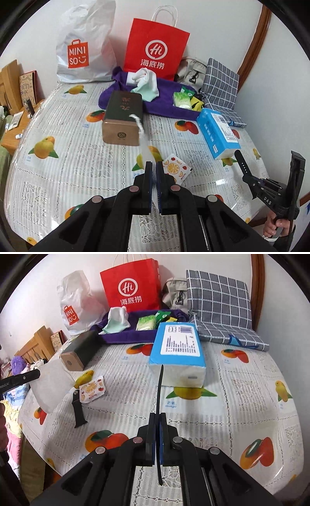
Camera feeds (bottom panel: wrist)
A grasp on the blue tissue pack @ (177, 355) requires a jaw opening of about 8.8 centimeters.
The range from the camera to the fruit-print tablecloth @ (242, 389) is 19.2 centimeters.
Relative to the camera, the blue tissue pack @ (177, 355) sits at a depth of 18.1 centimeters.
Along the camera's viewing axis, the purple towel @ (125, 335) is 30.6 centimeters out.
